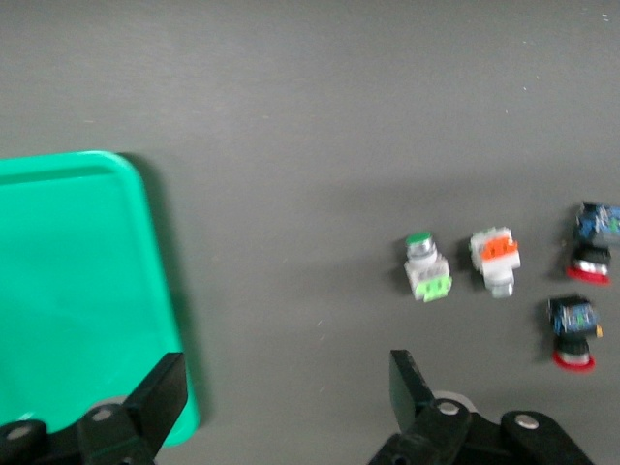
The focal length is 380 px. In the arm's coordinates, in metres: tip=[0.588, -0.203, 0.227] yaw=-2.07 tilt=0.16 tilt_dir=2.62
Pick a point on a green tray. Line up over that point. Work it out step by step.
Green tray: pixel (87, 319)
Where the gripper would land: (303, 242)
Error right in the image ≈ -0.239 m
Error up in the image ≈ -0.082 m
Image right, in the arm's axes = (cos(yaw), sin(yaw)) = (cos(-2.07), sin(-2.07)) = (-0.479, -0.878)
Image up, in the arm's axes = (-sin(yaw), cos(yaw)) = (0.878, -0.479)
Move = error right × image right + error up × image up = -0.239 × (-0.479, -0.878) + (-0.082) × (0.878, -0.479) = (0.042, 0.249) m
New position = tip + move = (0.588, -0.203) + (0.042, 0.249) = (0.630, 0.046) m
Distance to move = √(0.042² + 0.249²) = 0.253 m
Lined up before moving (within 0.02 m)? 0.253 ≥ 0.02, so no
